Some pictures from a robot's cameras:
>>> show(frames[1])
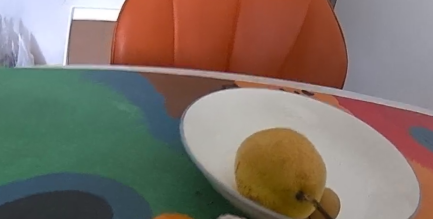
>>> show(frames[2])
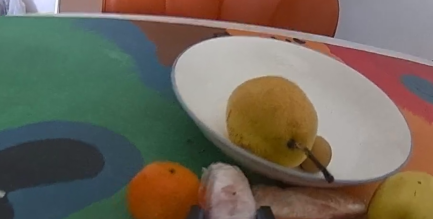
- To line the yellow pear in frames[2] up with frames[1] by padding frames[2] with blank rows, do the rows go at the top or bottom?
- top
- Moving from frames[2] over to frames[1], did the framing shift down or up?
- up
